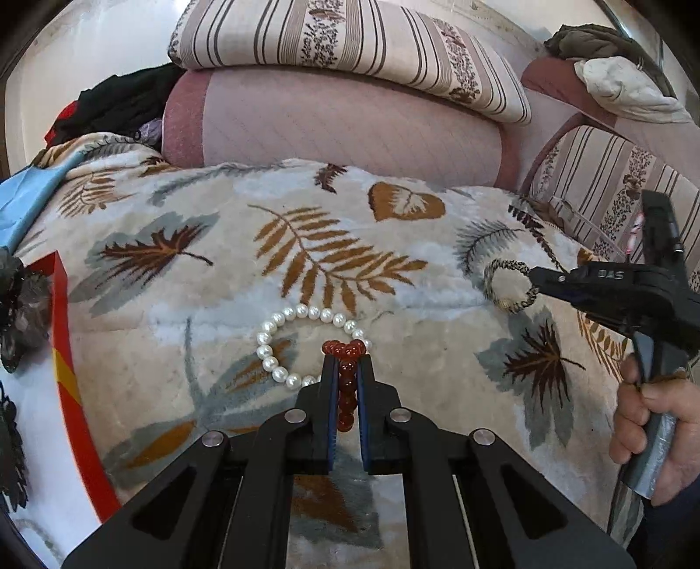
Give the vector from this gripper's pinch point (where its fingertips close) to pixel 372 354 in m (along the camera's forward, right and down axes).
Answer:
(0.043, 0.016, 0.005)

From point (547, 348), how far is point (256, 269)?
0.284m

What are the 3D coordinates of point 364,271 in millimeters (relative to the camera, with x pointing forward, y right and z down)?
(229, 14, -19)

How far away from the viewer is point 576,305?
0.180 metres

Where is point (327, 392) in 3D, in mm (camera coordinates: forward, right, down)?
(92, -8, 35)

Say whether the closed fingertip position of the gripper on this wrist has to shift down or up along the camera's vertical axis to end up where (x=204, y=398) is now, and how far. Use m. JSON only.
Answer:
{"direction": "down", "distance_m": 0.023}

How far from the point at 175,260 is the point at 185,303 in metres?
0.055

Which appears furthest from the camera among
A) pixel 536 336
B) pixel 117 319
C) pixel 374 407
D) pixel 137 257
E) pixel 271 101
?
pixel 271 101

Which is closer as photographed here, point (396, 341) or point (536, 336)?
point (396, 341)

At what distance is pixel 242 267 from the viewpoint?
0.661ft

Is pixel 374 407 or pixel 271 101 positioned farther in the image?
pixel 271 101

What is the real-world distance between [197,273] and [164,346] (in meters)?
0.068

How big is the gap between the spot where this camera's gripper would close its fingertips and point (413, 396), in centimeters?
5.8

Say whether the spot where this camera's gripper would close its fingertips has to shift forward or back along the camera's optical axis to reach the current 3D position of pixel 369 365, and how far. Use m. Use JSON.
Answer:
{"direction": "back", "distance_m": 0.019}

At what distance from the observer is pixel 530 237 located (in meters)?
0.383

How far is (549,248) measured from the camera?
0.381 m

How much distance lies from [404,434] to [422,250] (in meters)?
0.228

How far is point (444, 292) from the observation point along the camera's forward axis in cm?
23.2

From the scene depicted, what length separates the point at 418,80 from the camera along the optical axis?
1.125 feet

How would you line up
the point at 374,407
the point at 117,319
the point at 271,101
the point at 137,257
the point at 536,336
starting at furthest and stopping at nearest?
the point at 271,101 > the point at 536,336 > the point at 137,257 > the point at 117,319 > the point at 374,407

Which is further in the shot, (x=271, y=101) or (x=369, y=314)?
(x=271, y=101)

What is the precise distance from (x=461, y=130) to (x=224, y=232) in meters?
0.497

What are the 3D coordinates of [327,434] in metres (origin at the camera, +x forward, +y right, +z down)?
(0.073, -0.006, 0.043)

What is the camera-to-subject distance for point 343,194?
331 millimetres

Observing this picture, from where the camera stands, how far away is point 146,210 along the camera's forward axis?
0.766ft

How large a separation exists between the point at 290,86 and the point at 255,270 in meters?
0.360

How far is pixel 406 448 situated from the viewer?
67 mm
